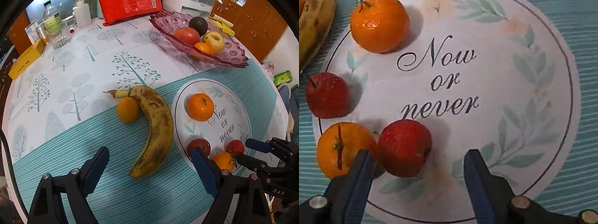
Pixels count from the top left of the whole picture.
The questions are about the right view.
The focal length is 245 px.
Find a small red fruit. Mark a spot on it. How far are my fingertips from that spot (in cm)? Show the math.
Where the fingertips would meet: at (420, 158), depth ≈ 12.9 cm
Small red fruit: at (404, 147), depth ≈ 12.6 cm
Forward = object depth − fingertip depth = 12.6 − 12.9 = -0.3 cm
Right of the fingertips ≈ -0.8 cm
Down from the fingertips ≈ -0.7 cm
Straight-line distance = √(forward² + right² + down²) = √((-0.3)² + (-0.8)² + (-0.7)²) = 1.1 cm
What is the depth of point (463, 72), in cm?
17.0
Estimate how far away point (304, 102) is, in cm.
19.3
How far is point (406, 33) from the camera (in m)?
0.180
